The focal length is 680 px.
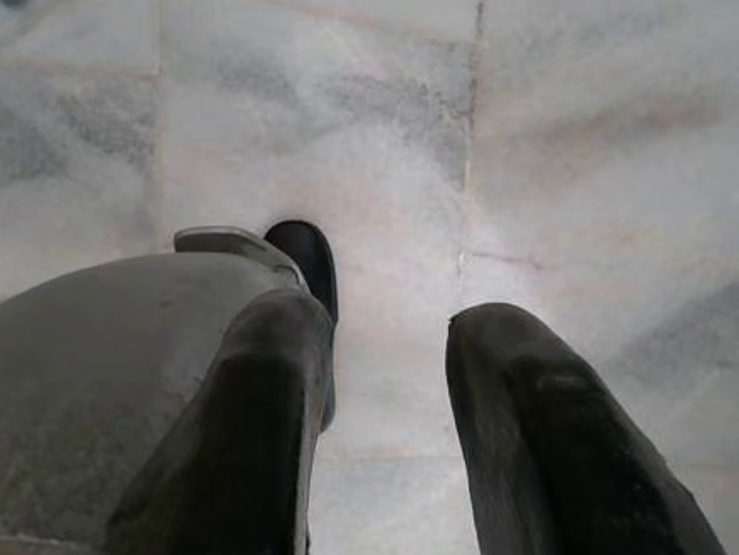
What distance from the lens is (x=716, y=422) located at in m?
0.658

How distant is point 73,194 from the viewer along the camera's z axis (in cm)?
60.5

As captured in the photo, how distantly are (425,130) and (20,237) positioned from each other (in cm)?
38.2

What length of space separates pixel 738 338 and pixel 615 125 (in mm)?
233

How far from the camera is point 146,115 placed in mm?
603

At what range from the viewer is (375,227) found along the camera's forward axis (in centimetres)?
62.3

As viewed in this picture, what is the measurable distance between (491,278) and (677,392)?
209mm

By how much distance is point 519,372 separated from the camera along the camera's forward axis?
0.073 metres

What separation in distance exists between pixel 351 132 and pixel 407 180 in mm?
67

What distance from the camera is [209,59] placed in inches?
23.71

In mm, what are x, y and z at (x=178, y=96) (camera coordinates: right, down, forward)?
(-172, -162, 603)

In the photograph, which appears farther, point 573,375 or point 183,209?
point 183,209

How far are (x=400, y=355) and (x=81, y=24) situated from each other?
1.355ft

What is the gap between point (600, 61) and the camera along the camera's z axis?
625 mm

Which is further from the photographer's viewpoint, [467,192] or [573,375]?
[467,192]

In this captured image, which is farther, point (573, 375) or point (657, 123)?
point (657, 123)

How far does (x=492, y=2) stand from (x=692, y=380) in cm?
39.6

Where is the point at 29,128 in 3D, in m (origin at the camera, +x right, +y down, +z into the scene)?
(-0.307, -0.134, 0.599)

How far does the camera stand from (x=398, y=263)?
627 millimetres

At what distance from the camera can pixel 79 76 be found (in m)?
0.597

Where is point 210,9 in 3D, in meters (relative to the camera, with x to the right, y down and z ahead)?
(-0.142, -0.237, 0.599)
